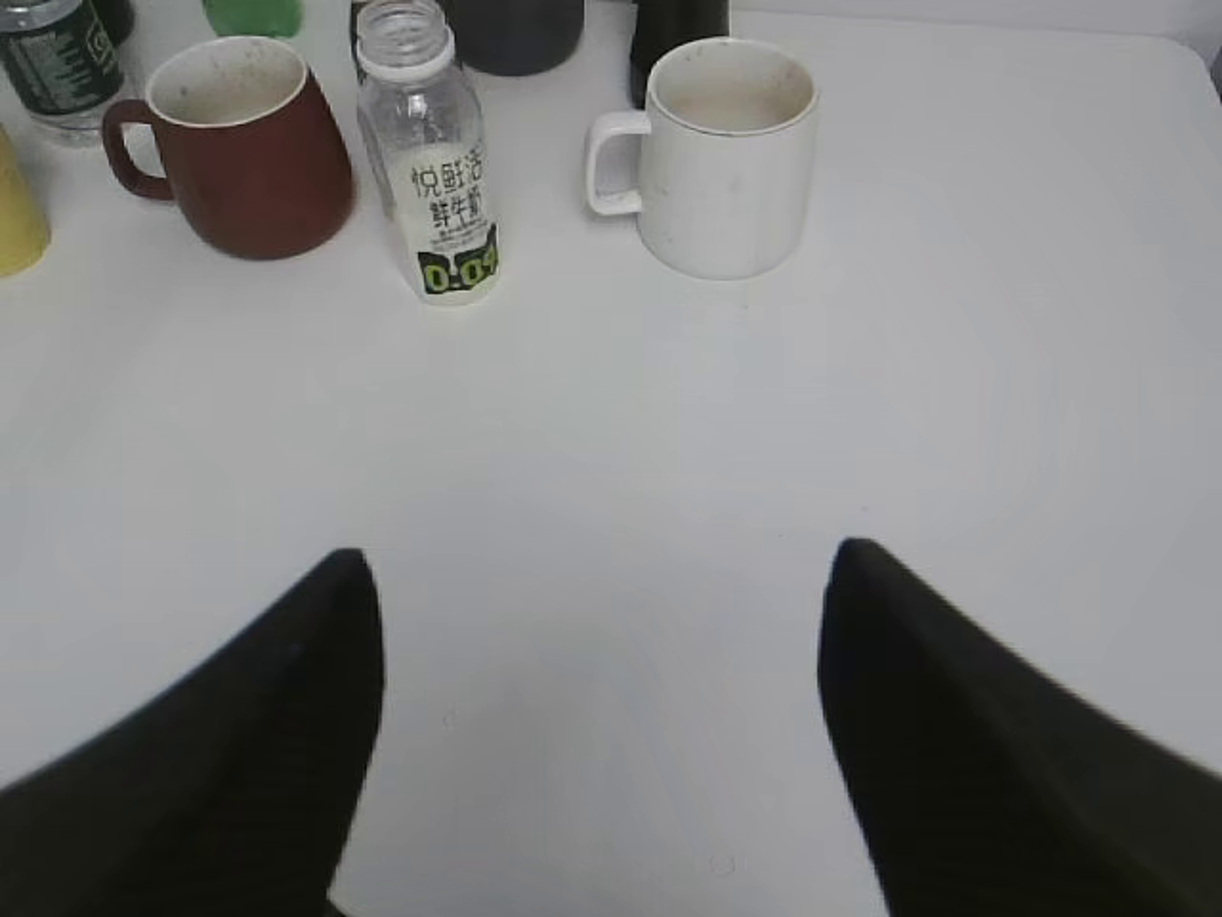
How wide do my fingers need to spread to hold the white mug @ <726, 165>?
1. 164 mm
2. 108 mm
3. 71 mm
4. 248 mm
2. 108 mm
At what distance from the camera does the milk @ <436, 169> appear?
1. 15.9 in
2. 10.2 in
1. 15.9 in
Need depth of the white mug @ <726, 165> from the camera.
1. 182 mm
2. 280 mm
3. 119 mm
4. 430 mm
4. 430 mm
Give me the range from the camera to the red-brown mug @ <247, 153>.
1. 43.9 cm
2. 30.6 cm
1. 43.9 cm
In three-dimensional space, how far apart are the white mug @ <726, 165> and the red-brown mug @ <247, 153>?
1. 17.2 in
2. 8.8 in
2. 8.8 in
